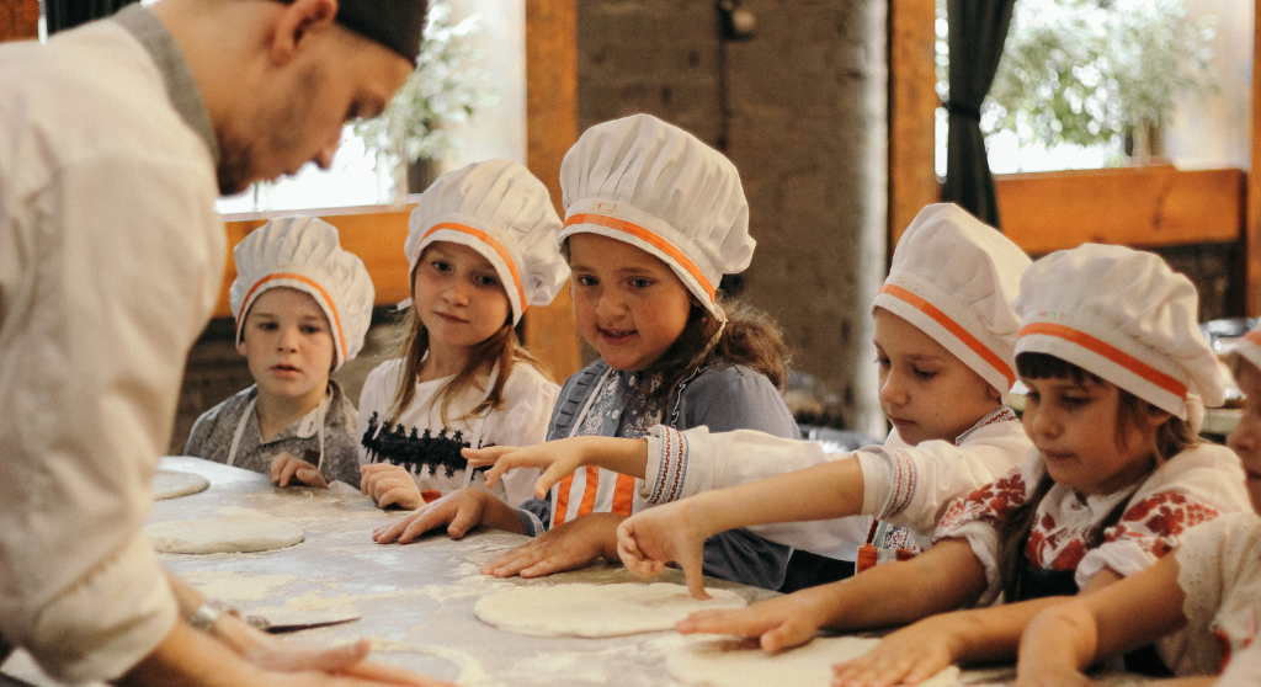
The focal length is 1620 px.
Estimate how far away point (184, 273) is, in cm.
107.2
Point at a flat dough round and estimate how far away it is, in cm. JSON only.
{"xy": [596, 608], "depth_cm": 148.1}
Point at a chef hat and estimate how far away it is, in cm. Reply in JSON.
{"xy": [1121, 324], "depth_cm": 141.6}
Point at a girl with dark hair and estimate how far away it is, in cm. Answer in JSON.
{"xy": [1062, 491], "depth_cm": 148.9}
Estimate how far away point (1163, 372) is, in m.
1.422
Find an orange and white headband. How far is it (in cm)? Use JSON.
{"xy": [647, 243], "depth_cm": 179.7}
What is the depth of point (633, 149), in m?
1.837
